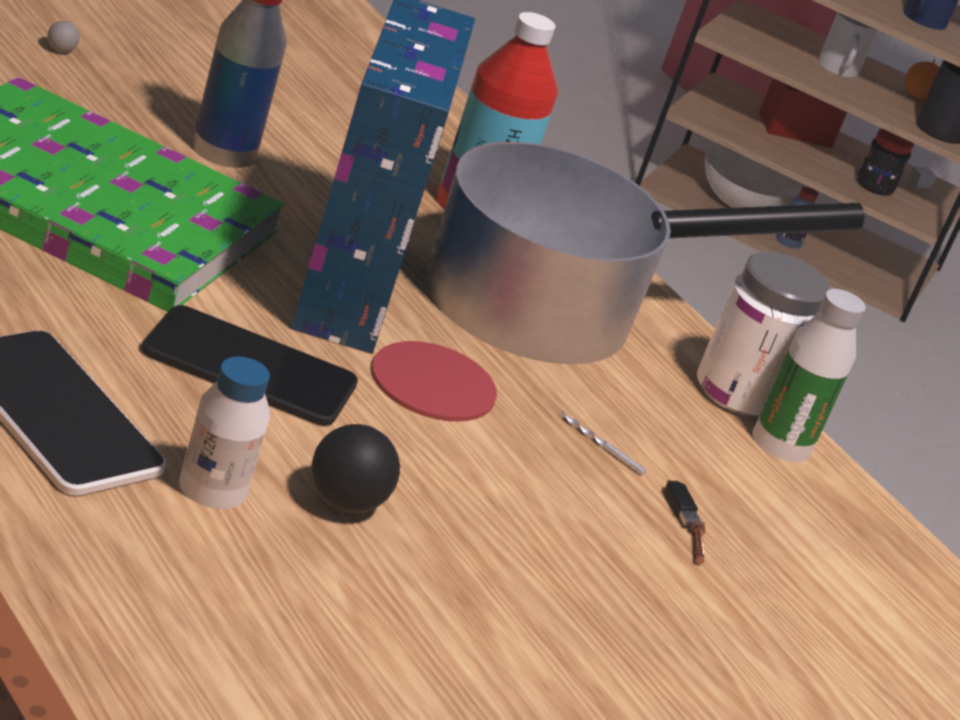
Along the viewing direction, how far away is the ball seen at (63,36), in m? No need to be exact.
1.7 m
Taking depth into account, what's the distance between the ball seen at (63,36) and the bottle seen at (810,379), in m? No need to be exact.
0.7 m
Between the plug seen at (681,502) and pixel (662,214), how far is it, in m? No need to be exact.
0.3 m
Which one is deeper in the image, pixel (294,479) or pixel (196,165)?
Pixel (196,165)
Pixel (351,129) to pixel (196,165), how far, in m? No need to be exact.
0.2 m
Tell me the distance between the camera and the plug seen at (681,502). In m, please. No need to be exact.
1.4 m
